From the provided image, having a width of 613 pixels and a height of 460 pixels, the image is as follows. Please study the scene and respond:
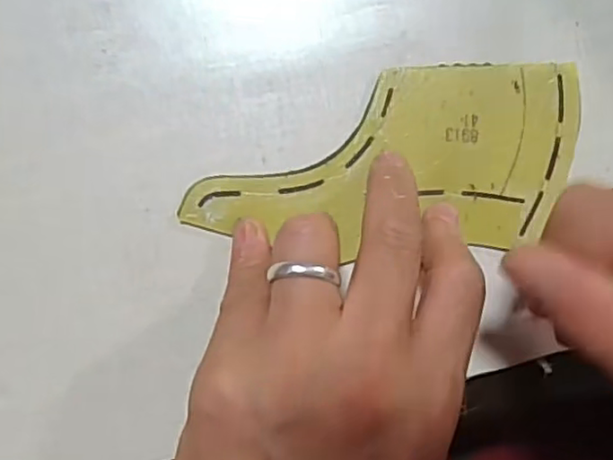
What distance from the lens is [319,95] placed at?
9.51 inches

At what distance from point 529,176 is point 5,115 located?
196mm

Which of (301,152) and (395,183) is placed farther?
(301,152)

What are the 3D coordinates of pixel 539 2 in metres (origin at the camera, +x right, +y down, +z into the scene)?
(0.092, -0.090, 0.238)

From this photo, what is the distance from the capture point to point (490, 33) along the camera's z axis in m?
0.24

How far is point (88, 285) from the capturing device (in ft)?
0.81

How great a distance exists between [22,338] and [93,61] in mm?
104

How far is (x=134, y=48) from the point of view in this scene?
243 millimetres

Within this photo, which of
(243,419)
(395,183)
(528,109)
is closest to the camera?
(243,419)

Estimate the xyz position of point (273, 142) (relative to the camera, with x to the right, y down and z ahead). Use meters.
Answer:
(-0.012, -0.033, 0.243)

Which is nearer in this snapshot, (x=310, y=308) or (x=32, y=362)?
(x=310, y=308)

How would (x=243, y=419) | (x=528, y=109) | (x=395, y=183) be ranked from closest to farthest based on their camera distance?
1. (x=243, y=419)
2. (x=395, y=183)
3. (x=528, y=109)

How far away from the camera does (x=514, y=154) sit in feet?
0.78

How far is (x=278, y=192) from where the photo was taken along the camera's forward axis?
240mm

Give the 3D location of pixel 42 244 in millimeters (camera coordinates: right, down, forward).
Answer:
(-96, 5, 248)

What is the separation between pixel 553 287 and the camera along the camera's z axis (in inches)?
6.31

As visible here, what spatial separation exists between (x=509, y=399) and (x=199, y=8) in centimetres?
19.5

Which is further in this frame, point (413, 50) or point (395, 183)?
point (413, 50)

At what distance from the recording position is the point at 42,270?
24.8 cm

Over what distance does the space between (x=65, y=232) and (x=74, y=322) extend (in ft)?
0.11

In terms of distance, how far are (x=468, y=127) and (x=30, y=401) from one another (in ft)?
0.62

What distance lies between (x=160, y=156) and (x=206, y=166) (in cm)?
1.7

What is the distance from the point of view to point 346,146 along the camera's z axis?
0.24 metres
